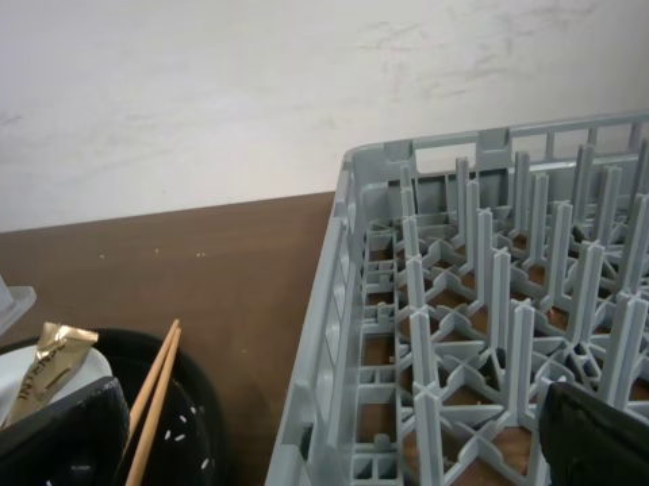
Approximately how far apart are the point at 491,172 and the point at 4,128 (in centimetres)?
66.5

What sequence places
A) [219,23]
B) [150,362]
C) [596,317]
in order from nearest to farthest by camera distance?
1. [596,317]
2. [150,362]
3. [219,23]

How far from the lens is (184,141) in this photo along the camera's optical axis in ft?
2.023

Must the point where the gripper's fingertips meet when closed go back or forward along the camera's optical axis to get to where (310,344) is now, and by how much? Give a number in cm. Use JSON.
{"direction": "forward", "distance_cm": 12.1}

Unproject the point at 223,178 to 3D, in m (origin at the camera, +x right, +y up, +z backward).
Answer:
(-0.146, 0.093, -0.640)

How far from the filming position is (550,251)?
0.325 metres

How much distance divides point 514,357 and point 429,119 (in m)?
0.401

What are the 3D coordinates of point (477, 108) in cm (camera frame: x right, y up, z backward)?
(19.7, 17.3, -55.8)

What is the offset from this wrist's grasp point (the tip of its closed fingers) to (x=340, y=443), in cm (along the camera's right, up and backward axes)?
(0.7, -7.0, -13.3)

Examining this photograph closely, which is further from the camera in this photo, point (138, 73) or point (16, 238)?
point (16, 238)

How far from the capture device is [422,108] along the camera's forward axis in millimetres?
565

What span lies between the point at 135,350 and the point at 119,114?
1.239 ft

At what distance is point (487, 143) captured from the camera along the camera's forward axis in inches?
17.47

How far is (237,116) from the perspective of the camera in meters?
0.593

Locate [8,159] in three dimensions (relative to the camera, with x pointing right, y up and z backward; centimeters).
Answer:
(-47.1, 12.4, -65.7)

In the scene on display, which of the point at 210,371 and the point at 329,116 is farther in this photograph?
the point at 329,116

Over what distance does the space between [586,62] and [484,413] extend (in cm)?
46.6

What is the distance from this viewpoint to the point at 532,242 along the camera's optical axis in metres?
0.395

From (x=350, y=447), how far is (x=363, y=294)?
0.488 ft

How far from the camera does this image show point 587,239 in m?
0.392

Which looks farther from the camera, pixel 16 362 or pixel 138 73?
pixel 138 73

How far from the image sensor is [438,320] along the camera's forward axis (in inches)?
13.52

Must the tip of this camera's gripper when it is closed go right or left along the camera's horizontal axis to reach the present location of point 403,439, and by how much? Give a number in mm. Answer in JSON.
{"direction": "right", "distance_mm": 46}

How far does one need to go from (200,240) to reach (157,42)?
0.258 meters

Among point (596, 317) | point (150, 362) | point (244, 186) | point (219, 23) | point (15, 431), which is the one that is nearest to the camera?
point (15, 431)

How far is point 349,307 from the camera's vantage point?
0.302 m

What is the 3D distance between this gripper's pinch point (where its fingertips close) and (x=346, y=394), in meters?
0.178
